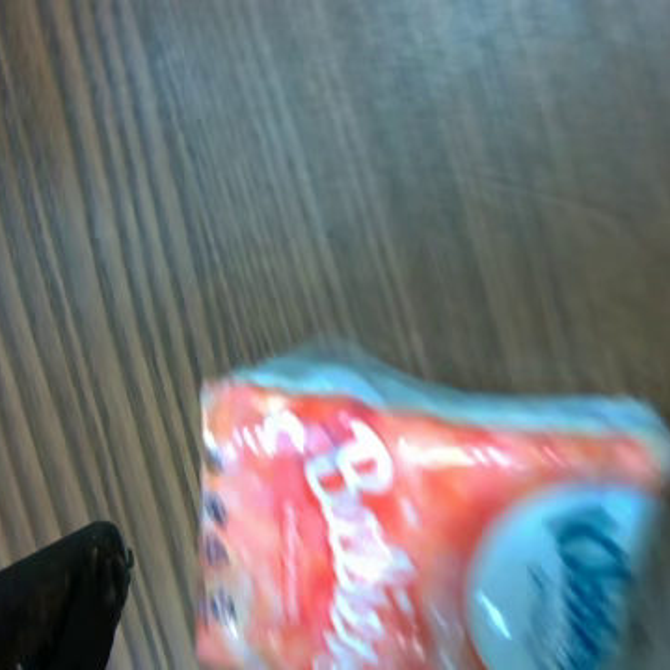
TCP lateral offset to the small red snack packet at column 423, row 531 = Right by 0.1 centimetres
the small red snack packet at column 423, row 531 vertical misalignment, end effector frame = Up by 1.2 centimetres
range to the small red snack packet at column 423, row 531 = 8.3 centimetres
